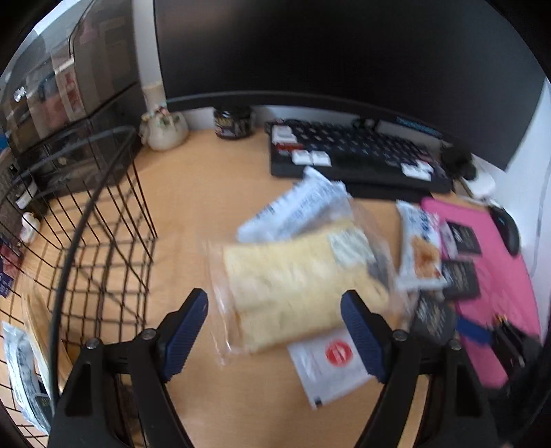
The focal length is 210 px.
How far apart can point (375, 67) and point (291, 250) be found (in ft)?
0.61

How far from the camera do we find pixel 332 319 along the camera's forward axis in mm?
131

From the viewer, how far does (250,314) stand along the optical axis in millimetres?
136

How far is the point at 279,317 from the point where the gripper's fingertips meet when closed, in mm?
22

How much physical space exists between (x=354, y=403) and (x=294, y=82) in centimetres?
27.4

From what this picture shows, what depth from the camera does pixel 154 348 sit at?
65mm

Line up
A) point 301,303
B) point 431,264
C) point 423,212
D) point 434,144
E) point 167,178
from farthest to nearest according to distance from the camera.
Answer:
1. point 434,144
2. point 167,178
3. point 423,212
4. point 431,264
5. point 301,303

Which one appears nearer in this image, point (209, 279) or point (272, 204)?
point (209, 279)

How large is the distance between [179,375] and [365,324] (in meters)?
0.14

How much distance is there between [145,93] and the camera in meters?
0.22

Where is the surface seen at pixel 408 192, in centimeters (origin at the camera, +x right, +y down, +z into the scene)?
(19.7, -6.0, 25.7)

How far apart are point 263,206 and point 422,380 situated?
244 mm

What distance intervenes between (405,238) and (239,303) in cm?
17.5

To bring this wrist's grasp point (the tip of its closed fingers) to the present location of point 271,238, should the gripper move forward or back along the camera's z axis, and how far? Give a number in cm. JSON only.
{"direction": "forward", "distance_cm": 5.3}

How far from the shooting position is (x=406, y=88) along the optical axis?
0.467 feet

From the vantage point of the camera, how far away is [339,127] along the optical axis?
0.29 metres

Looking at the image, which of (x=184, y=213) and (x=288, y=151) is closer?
(x=184, y=213)

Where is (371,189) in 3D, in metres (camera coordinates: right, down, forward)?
(0.129, -0.058, 0.252)

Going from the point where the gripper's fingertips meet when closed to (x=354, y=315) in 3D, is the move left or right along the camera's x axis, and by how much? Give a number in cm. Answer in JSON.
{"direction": "right", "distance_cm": 3.9}

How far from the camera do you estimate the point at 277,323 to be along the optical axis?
133 millimetres

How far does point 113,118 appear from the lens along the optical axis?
0.20 m

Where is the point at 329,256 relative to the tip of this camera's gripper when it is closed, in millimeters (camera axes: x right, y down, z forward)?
(42, -18, 20)

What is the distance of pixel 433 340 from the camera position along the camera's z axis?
4.86 inches

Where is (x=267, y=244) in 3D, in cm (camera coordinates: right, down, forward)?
(-0.4, 0.7, 16.0)

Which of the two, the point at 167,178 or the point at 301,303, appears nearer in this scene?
the point at 301,303

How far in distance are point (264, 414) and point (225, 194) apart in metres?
0.22

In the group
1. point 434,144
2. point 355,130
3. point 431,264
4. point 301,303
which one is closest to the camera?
point 301,303
